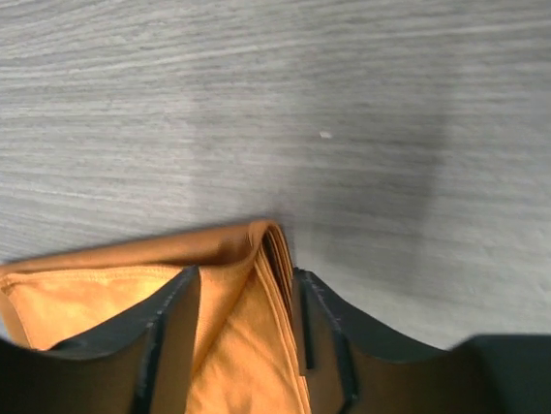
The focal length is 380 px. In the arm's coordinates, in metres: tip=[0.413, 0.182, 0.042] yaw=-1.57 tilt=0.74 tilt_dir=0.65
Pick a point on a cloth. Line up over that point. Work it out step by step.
Cloth: pixel (248, 409)
Going straight down, the gripper lands at: (272, 259)
Error right in the picture ≈ -0.016 m
Error up in the picture ≈ -0.097 m
Picture right, in the arm's axes = (cos(yaw), sin(yaw)) = (cos(-1.57), sin(-1.57)) = (0.001, -1.000)
Picture up, in the arm's axes = (-sin(yaw), cos(yaw)) = (1.000, 0.001)
Move = error right * picture right + error up * picture up = -0.016 * (0.001, -1.000) + (-0.097) * (1.000, 0.001) = (-0.097, 0.016) m
New position = tip + move = (0.413, 0.182) + (-0.097, 0.016) = (0.316, 0.198) m
Distance to move = sqrt((-0.097)^2 + 0.016^2) = 0.098 m
Lined up to begin with (within 0.02 m)? 0.098 >= 0.02, so no
